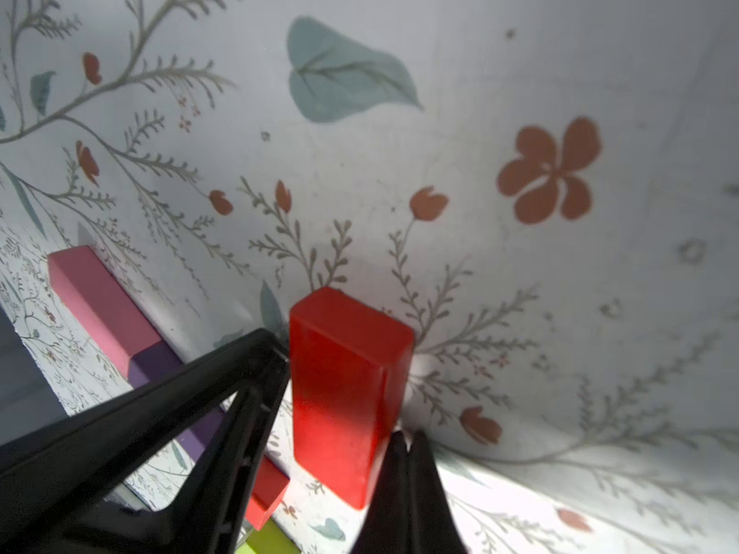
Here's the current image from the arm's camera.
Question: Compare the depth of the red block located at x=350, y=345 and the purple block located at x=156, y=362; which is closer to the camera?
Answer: the red block

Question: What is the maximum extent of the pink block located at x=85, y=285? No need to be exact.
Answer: 6 cm

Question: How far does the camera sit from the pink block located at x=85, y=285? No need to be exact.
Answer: 15 cm

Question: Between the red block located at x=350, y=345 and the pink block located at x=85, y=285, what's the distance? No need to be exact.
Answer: 16 cm

